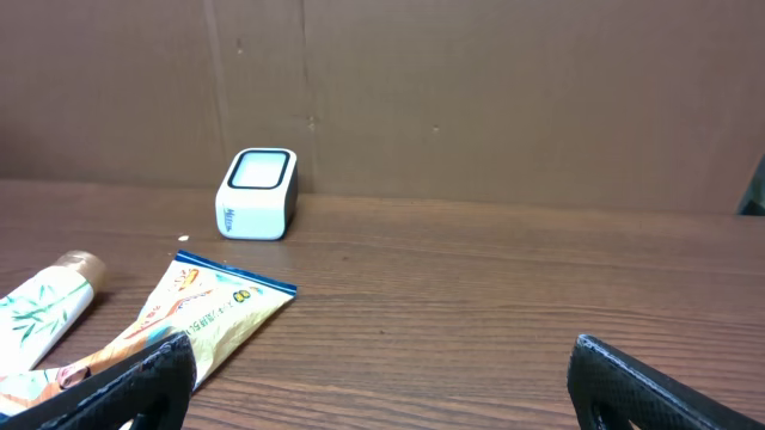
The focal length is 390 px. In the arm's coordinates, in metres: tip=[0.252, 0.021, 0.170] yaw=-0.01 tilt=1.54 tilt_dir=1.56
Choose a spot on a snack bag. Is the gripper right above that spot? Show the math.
Snack bag: pixel (191, 317)
Where the gripper would land: below the image
Offset right in the image: about -0.142 m
Offset up in the image: about 0.157 m
Image right, in the arm's axes = (cos(yaw), sin(yaw)) = (cos(-0.01), sin(-0.01)) = (1.000, -0.010)
Image up, in the arm's axes = (-sin(yaw), cos(yaw)) = (0.010, 1.000)
Move = offset right * image right + offset up * image up = -0.142 * (1.000, -0.010) + 0.157 * (0.010, 1.000) = (-0.140, 0.158) m
New position = tip + move = (0.252, 0.021) + (-0.140, 0.158) = (0.112, 0.179) m
Length of the move = sqrt((-0.140)^2 + 0.158^2) = 0.211 m
Lined up (within 0.02 m)? 0.211 >= 0.02, so no
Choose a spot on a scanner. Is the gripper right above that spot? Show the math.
Scanner: pixel (257, 195)
Where the gripper would land: below the image
Offset right in the image: about -0.156 m
Offset up in the image: about 0.381 m
Image right, in the arm's axes = (cos(yaw), sin(yaw)) = (cos(-0.01), sin(-0.01)) = (1.000, -0.010)
Image up, in the arm's axes = (-sin(yaw), cos(yaw)) = (0.010, 1.000)
Move = offset right * image right + offset up * image up = -0.156 * (1.000, -0.010) + 0.381 * (0.010, 1.000) = (-0.152, 0.383) m
New position = tip + move = (0.252, 0.021) + (-0.152, 0.383) = (0.100, 0.404) m
Length of the move = sqrt((-0.152)^2 + 0.383^2) = 0.412 m
Lined up (within 0.02 m)? 0.412 >= 0.02, so no
